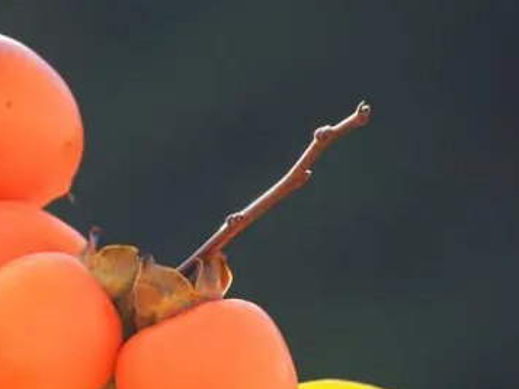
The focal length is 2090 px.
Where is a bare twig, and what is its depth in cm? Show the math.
Pixel: (278, 186)
Edges: (182, 272), (368, 105)
Size in pixels = √((368 − 182)² + (272 − 105)²) = 250 px
Real size ≈ 8.1 cm
Distance = focal length × real size ÷ size in pixels = 2090 × 8.1 ÷ 250 = 67.7 cm
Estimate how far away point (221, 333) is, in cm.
66.7
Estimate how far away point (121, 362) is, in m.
0.674
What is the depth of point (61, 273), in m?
0.671
